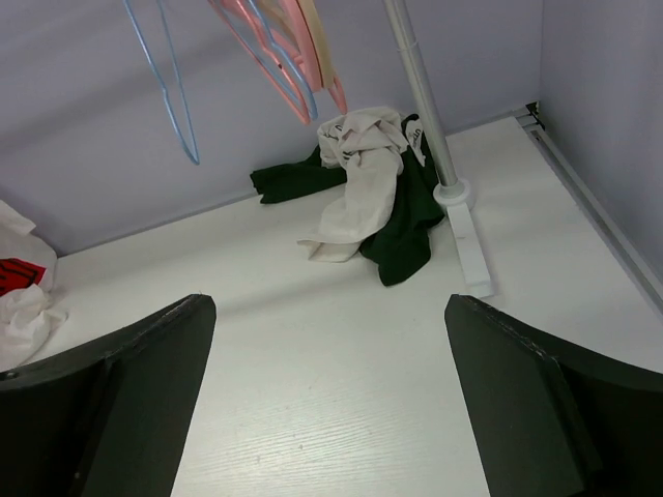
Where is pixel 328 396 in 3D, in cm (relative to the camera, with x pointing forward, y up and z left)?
(48.2, -17.7, -0.1)

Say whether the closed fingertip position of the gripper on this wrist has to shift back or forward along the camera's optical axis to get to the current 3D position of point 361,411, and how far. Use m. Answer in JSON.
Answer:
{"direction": "forward", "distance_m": 0.309}

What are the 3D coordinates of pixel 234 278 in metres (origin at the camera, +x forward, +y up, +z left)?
(0.667, -0.051, 0.152)

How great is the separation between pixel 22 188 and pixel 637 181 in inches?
39.96

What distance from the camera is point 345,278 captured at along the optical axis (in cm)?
59.0

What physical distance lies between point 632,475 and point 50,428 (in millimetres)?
91

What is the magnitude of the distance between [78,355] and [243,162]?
71.6 centimetres

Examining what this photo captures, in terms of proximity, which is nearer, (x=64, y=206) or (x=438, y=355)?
(x=438, y=355)

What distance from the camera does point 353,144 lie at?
656 mm

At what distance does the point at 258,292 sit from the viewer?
629 millimetres

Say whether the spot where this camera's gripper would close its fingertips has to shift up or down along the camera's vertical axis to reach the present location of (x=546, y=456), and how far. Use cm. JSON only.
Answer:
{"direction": "down", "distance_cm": 2.1}

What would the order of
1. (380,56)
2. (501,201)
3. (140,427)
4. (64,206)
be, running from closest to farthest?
1. (140,427)
2. (501,201)
3. (380,56)
4. (64,206)

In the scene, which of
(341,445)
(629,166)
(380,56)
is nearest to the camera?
(341,445)

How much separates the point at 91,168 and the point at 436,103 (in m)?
0.646

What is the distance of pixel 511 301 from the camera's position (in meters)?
0.481

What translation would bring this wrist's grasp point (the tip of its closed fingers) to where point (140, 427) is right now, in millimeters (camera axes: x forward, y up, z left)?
(-54, -22, 44)

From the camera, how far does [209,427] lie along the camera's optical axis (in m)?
0.508

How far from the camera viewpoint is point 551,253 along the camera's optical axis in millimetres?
504

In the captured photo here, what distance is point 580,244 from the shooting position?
0.499 metres

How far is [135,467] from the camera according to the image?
3.63 inches

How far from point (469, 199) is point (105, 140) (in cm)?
63.0

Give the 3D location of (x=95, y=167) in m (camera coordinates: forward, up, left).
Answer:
(0.763, 0.150, 0.438)

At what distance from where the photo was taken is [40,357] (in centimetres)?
69.8

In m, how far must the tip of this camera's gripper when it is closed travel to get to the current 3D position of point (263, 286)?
0.496

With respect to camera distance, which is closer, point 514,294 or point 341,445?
point 341,445

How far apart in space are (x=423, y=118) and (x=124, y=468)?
490 millimetres

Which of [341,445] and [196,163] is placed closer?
[341,445]
